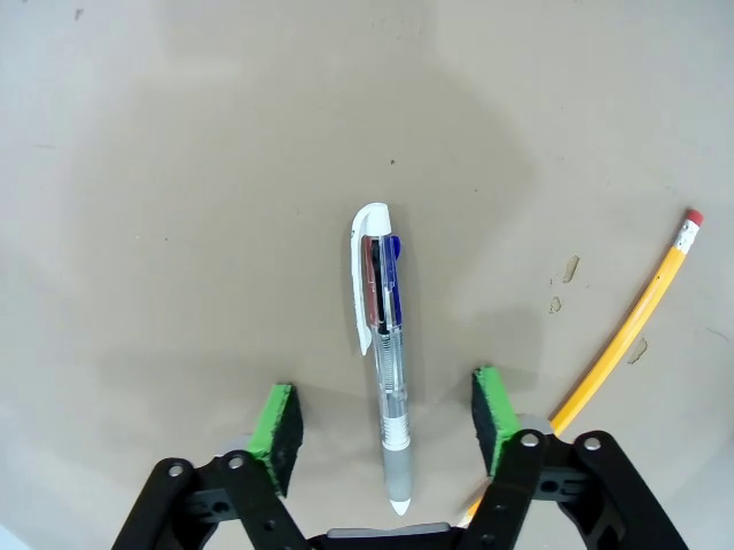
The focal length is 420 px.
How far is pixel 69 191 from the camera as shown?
0.118 m

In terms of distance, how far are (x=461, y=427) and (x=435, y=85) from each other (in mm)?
129

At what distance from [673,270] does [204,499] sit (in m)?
0.175

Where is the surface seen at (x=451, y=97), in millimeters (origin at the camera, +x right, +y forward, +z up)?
(25, 111, 53)

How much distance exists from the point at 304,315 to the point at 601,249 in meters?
0.107

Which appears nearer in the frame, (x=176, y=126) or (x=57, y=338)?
(x=176, y=126)

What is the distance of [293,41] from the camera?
0.340 ft

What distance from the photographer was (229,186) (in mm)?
120

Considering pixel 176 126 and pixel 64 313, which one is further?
pixel 64 313

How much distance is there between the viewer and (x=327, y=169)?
0.119 metres

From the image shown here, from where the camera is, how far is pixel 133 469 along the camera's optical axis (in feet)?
0.562

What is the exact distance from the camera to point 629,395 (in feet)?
0.523

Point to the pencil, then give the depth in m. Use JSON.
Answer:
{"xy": [630, 332], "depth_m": 0.140}

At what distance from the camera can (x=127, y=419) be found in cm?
15.8

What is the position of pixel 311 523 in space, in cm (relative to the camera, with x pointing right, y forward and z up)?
(-2.8, 18.6, -12.4)

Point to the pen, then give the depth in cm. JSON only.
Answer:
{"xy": [381, 345], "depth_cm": 13.5}

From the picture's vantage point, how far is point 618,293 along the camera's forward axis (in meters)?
0.138

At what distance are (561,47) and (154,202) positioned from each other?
0.453 feet
